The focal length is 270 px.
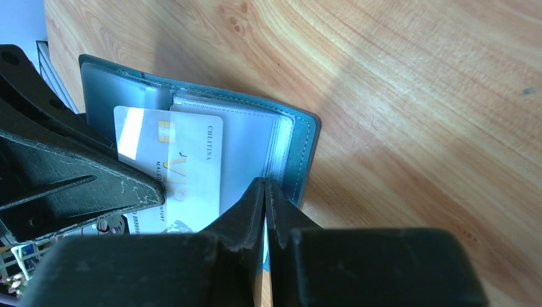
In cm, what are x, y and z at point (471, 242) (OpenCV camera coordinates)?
(7.0, 3.1, 9.4)

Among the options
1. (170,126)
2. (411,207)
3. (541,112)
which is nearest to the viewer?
(541,112)

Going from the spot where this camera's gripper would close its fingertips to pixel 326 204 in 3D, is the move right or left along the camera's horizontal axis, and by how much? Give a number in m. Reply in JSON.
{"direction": "right", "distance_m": 0.034}

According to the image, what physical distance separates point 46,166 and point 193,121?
0.08 m

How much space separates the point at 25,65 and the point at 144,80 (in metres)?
0.07

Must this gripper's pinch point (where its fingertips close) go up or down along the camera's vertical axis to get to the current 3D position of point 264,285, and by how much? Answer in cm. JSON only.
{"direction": "down", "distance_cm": 7.1}

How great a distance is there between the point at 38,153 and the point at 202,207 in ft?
0.28

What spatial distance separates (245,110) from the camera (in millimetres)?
140

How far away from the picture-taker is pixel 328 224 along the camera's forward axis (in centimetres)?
13.5

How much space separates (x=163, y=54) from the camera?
8.15 inches

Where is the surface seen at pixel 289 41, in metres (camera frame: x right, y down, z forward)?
(0.010, -0.051, 0.127)

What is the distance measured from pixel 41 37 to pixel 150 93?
52.5 centimetres

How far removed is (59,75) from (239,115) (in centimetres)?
46.6

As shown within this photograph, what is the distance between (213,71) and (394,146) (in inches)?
4.56

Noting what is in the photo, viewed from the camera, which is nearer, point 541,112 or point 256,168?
point 541,112

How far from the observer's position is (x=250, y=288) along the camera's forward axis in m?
0.06

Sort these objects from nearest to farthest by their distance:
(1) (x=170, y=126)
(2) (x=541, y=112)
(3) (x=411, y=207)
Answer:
(2) (x=541, y=112) < (3) (x=411, y=207) < (1) (x=170, y=126)

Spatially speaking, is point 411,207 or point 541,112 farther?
point 411,207

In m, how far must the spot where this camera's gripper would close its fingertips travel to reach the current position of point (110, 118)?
0.10

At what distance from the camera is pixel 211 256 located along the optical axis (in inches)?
1.36

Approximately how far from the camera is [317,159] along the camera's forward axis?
131 mm

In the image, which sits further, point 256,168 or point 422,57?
point 256,168

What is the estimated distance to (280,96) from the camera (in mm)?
138

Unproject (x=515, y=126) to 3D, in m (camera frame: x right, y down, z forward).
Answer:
(0.073, -0.008, 0.080)

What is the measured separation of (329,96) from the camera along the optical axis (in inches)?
4.70

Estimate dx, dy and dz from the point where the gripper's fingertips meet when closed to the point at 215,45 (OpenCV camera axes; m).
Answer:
(-0.026, -0.082, 0.014)

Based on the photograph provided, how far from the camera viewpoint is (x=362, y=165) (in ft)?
0.38
